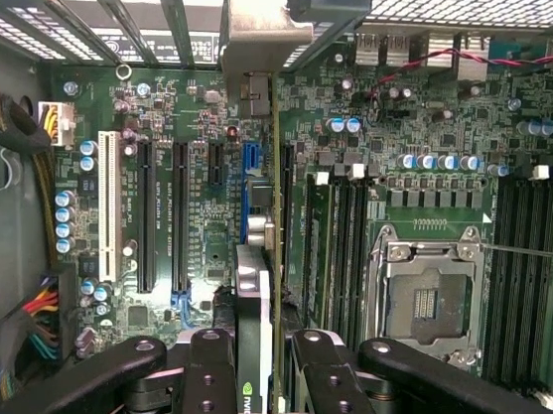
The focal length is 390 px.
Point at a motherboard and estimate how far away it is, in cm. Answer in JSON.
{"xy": [397, 165], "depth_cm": 24.1}
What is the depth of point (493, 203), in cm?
24.7
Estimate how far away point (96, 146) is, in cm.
22.7
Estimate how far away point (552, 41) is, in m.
0.214
